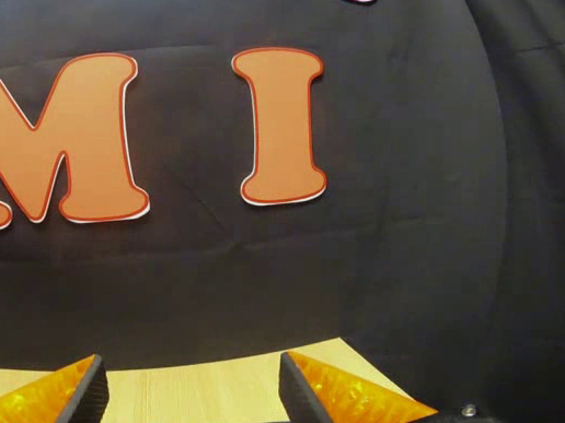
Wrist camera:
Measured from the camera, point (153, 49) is 48.1 cm away.
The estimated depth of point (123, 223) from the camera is 49.3 cm.
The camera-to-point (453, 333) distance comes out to 73.3 cm.
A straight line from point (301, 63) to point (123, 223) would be 43.3 cm long.
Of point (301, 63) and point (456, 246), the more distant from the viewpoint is point (456, 246).
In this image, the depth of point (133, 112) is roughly 47.5 cm.
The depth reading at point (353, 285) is 67.8 cm.
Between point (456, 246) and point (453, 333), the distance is 24.5 cm.
